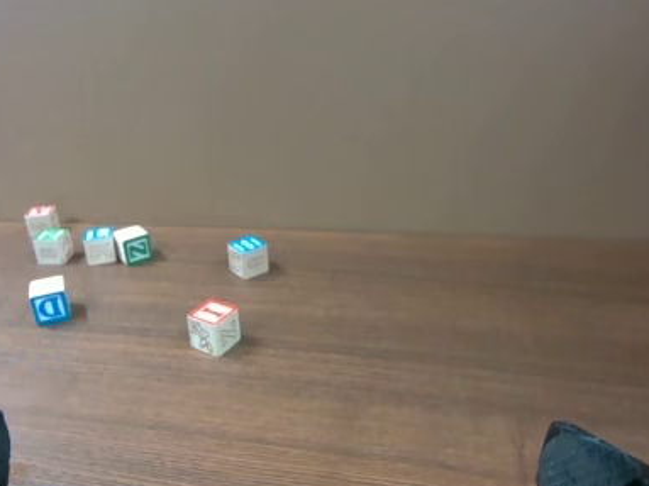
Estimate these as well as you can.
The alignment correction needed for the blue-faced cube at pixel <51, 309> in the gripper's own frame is 19.9 cm to the left and 18.0 cm down.
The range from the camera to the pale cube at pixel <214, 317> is 42.7 cm.
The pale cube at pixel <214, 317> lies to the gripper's left.
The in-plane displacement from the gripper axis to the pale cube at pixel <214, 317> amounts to 4.9 cm to the left and 15.7 cm down.
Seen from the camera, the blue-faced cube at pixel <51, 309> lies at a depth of 48.3 cm.
